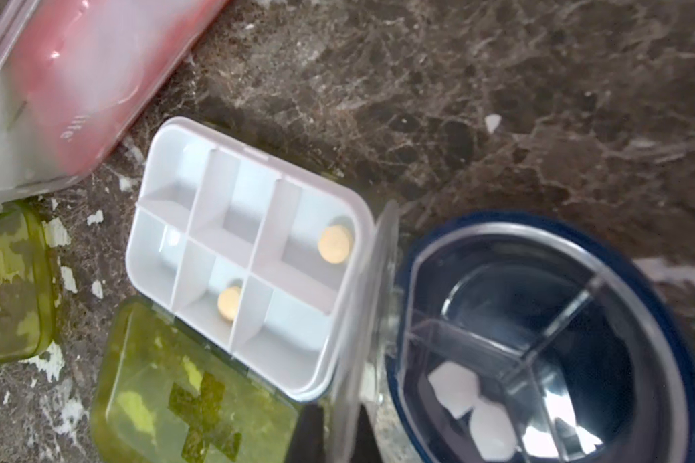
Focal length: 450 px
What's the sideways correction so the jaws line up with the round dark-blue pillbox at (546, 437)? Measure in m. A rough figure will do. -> right 0.05m
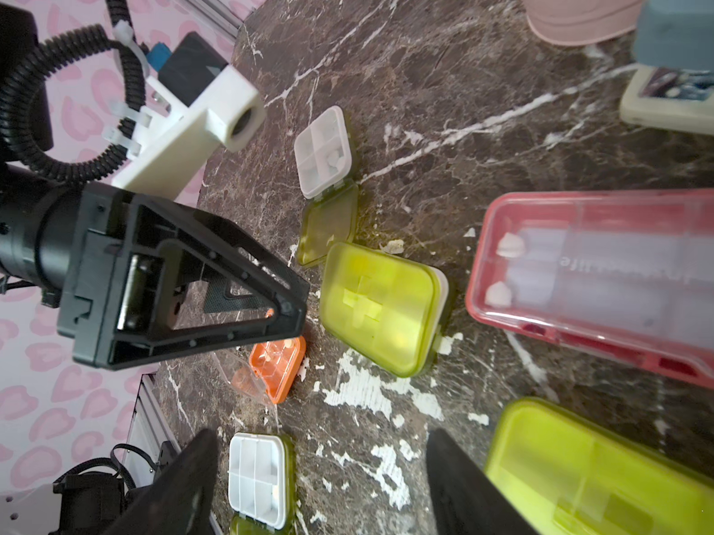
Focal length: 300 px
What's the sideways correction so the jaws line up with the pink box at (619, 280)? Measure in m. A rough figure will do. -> right 0.12m
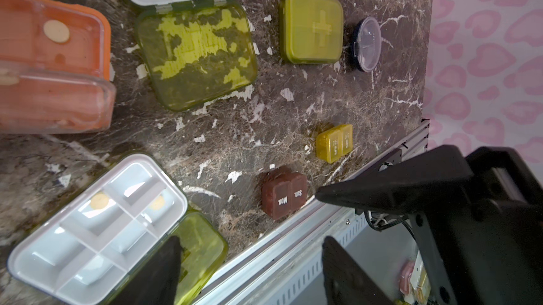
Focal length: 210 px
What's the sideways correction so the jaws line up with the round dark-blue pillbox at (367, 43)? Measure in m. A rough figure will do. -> right 0.18m
